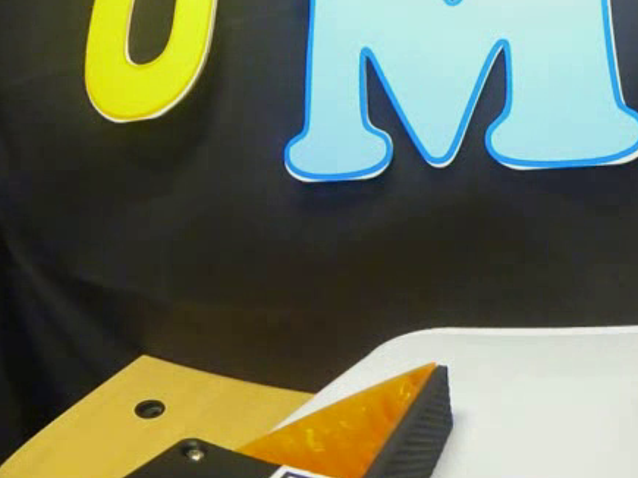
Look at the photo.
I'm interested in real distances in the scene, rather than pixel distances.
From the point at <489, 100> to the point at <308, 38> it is 20 cm.
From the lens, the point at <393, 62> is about 40 cm away.
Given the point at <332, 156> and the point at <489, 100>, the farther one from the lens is the point at <332, 156>.
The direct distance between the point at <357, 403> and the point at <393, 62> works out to 36 cm.
